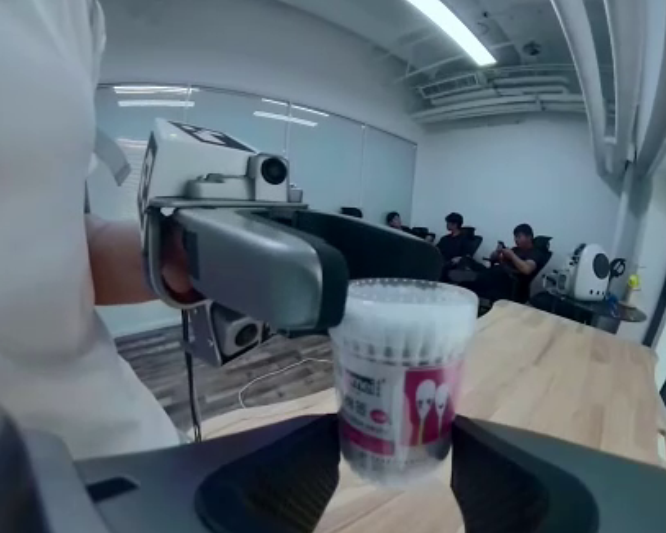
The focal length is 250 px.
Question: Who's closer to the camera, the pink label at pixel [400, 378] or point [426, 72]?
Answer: pink label at pixel [400, 378]

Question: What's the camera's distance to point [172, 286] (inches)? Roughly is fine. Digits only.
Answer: 5

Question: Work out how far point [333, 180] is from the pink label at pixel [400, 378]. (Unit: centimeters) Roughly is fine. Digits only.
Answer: 340

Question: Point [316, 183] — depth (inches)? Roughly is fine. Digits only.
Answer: 124

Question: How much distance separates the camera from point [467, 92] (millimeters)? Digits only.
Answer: 2743

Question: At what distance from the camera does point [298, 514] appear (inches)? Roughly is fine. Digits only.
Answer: 2

